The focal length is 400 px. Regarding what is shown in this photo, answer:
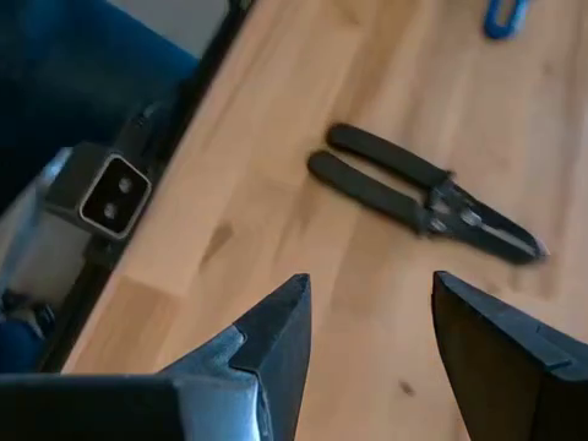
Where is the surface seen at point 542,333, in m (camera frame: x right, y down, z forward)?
(0.044, 0.020, 0.065)

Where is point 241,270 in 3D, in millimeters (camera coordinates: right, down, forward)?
(-33, 32, 263)

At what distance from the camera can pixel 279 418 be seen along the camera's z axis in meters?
0.07

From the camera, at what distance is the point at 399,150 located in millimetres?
266

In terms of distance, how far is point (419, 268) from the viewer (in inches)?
9.74

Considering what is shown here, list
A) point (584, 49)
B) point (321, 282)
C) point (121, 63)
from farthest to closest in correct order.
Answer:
point (121, 63)
point (584, 49)
point (321, 282)

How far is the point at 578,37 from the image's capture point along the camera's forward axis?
288mm

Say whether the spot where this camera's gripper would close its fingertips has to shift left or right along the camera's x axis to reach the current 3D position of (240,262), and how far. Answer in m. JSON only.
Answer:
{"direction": "left", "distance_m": 0.057}

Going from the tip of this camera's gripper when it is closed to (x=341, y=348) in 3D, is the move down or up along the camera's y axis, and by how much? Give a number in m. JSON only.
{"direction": "down", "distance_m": 0.059}

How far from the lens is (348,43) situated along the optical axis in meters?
0.31

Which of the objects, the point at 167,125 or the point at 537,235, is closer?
the point at 537,235

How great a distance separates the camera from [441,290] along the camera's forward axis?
0.305ft

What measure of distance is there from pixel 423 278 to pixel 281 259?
0.09 meters

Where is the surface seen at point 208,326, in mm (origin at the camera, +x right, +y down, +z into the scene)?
(-52, 66, 254)

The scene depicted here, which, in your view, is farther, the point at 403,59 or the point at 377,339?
the point at 403,59

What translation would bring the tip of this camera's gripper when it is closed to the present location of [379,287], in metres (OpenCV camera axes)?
(0.032, 0.023, 0.140)

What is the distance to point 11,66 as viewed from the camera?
364mm

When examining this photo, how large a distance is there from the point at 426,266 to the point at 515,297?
0.06 m

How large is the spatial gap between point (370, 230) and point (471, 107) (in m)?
0.12

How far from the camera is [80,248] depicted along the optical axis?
292mm

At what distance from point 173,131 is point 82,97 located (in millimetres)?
109

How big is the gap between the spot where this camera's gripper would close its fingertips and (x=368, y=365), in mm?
145

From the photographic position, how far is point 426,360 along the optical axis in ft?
0.75

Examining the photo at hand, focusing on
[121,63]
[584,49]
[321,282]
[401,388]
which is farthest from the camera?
[121,63]

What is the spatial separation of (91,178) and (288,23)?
0.649 feet

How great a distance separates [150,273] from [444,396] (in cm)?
19.9

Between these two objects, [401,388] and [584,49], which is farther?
[584,49]
